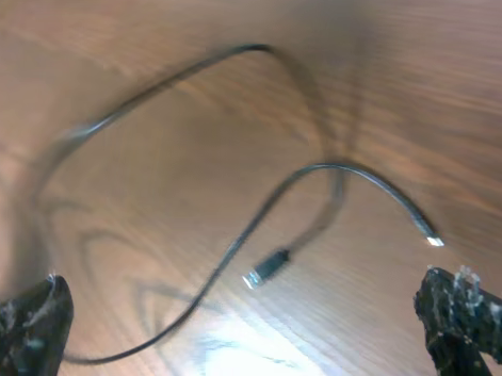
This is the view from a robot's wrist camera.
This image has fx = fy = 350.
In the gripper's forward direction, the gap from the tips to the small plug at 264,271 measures 7.2 inches.
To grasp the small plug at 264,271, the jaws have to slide right.
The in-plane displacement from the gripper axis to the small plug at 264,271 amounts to 1.0 inches right and 5.3 inches down.
